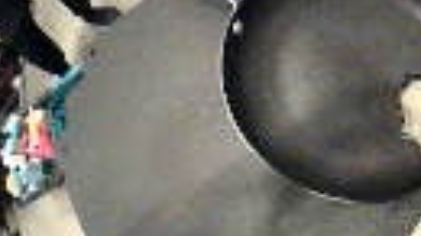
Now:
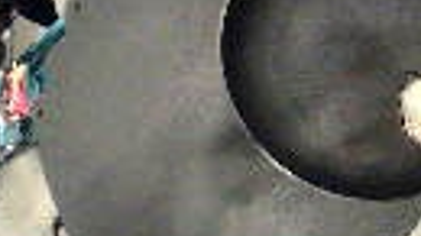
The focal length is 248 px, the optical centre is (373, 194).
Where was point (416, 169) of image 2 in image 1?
[415, 171]
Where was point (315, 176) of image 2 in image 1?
[316, 182]
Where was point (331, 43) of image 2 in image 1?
[322, 64]
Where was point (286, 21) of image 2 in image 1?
[279, 50]
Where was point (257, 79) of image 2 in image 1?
[257, 103]
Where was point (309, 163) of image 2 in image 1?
[310, 173]
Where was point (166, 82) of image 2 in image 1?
[179, 115]
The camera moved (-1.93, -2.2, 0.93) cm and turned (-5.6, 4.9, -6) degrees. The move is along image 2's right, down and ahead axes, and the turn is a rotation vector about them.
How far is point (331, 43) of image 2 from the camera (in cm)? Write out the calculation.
In image 1: (322, 64)
Lens distortion: too large to triangulate
Depth by eye ≈ 21.9 cm
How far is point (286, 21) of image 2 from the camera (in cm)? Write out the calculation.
In image 1: (279, 50)
Lens distortion: too large to triangulate
Depth by eye ≈ 19.9 cm
